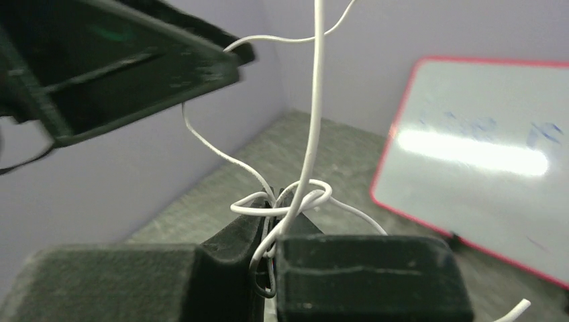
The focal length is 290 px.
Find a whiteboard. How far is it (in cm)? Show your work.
Position in the image: (473, 172)
Edge pixels: (469, 245), (477, 59)
Size in pixels = √((477 − 469)² + (245 − 59)²) = 186 px
True size ≈ 30.9 cm
Distance from the camera = focal length × true size ÷ size in pixels = 290 × 30.9 ÷ 186 = 48.2 cm
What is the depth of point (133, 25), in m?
0.124
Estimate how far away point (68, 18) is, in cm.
12.0
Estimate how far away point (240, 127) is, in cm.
84.7
